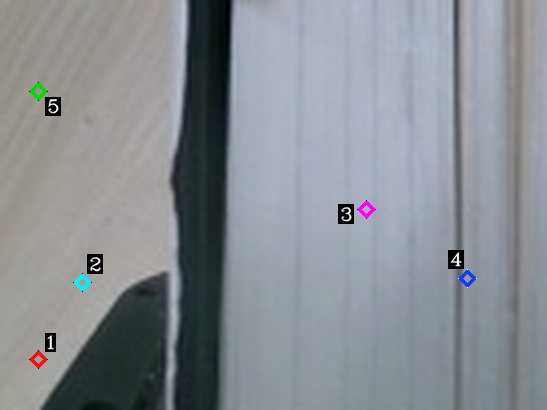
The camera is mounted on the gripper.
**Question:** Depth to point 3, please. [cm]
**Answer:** around 6.9cm

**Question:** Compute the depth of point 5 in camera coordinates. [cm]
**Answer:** around 29.5cm

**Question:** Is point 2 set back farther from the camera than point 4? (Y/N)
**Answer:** Y

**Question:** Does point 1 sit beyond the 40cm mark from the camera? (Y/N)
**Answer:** N

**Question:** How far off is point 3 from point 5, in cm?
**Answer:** around 24.3cm

